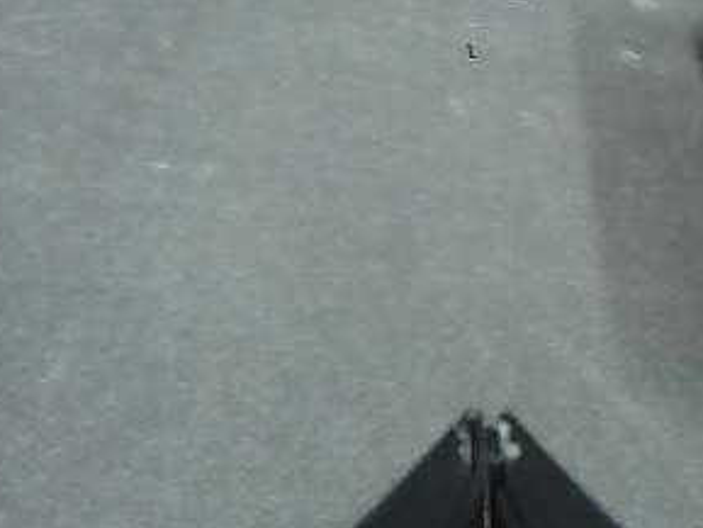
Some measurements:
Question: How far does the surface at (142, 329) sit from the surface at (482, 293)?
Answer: 0.103 metres

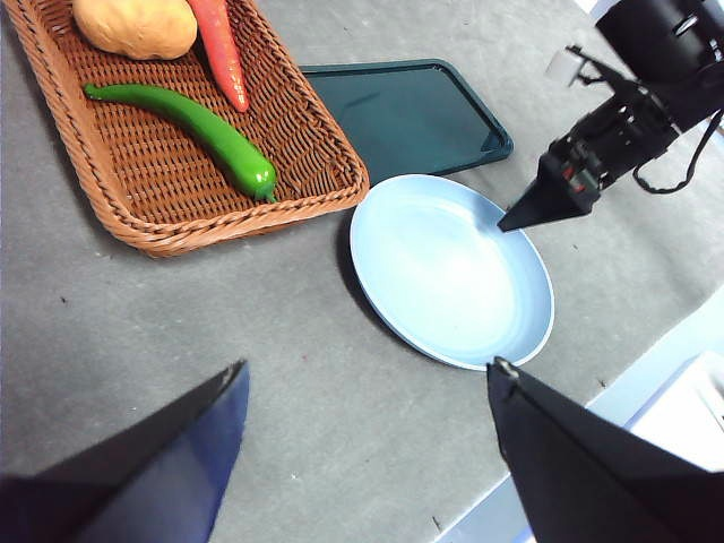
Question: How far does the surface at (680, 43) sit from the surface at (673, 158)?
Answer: 0.481 metres

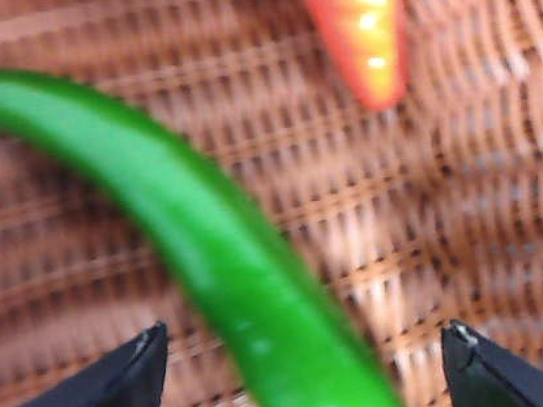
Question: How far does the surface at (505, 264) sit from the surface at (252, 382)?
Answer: 0.068 metres

